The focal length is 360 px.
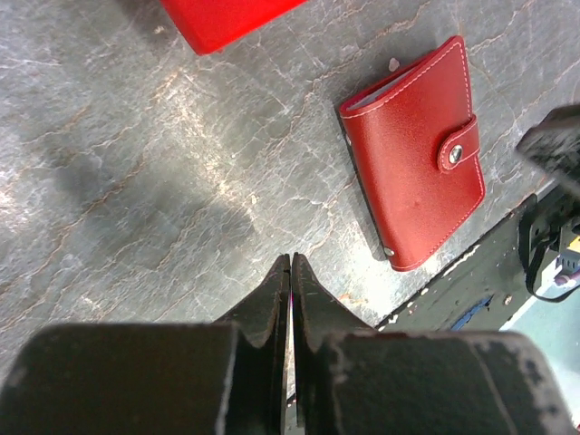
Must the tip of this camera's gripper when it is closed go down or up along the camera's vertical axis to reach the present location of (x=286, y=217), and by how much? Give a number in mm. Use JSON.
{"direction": "up", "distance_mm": 20}

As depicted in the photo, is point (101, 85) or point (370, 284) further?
point (370, 284)

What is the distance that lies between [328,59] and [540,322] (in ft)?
1.27

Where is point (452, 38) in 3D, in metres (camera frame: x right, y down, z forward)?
(0.073, -0.084, 0.163)

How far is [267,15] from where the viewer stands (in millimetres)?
92

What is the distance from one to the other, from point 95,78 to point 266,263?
10.3cm

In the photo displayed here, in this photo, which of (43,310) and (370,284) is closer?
(43,310)

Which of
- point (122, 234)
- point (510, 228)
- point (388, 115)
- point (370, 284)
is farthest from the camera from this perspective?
point (510, 228)

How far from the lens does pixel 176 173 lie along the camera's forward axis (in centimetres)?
13.8

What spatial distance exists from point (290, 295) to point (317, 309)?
0.02 meters

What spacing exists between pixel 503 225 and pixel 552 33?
0.14 meters

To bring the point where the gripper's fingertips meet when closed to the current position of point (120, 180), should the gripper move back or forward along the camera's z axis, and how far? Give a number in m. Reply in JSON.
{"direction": "back", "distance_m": 0.021}

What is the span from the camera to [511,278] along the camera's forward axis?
31.5 centimetres

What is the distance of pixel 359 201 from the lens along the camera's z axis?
19.3cm

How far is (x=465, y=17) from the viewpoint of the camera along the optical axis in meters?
0.20

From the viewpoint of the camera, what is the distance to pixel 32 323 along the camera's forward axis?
0.415 feet

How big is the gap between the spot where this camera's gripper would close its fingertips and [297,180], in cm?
4.2

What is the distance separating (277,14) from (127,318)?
0.12 m

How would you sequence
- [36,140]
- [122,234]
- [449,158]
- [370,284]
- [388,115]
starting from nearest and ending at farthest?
[36,140]
[122,234]
[388,115]
[449,158]
[370,284]

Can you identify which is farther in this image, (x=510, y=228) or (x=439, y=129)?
(x=510, y=228)

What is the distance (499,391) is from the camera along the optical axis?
0.099 feet

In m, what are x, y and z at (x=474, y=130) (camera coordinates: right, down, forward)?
(0.096, -0.047, 0.189)

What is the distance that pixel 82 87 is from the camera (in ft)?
0.37

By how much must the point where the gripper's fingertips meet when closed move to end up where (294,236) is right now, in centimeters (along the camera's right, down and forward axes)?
(0.1, -1.0, 2.8)

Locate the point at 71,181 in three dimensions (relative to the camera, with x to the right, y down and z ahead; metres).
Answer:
(-0.076, -0.013, 0.120)

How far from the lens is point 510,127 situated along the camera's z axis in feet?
0.82

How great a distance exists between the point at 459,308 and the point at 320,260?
158 millimetres
